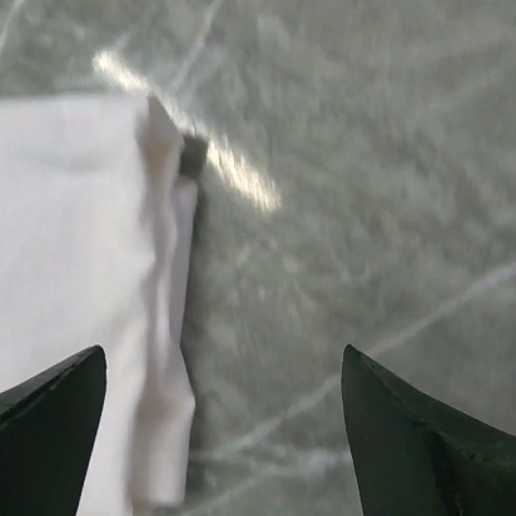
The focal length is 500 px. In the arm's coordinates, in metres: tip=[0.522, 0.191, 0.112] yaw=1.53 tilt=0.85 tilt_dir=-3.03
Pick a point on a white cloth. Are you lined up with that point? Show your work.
White cloth: at (10, 234)
Spot straight below the gripper: (263, 328)
Gap right in the image ~ -0.120 m
Gap up in the image ~ 0.045 m
Image right, in the arm's axes = (cos(yaw), sin(yaw)) = (cos(1.53), sin(1.53)) = (0.041, 0.999)
Image up, in the arm's axes = (-sin(yaw), cos(yaw)) = (-0.999, 0.041)
Move = gap right * image right + gap up * image up = -0.120 * (0.041, 0.999) + 0.045 * (-0.999, 0.041) = (-0.050, -0.118) m
Goal = tip + move = (0.522, 0.191) + (-0.050, -0.118) = (0.472, 0.073) m
Length of the move = sqrt((-0.050)**2 + (-0.118)**2) = 0.128 m
Lined up (within 0.02 m)? 0.128 >= 0.02, so no
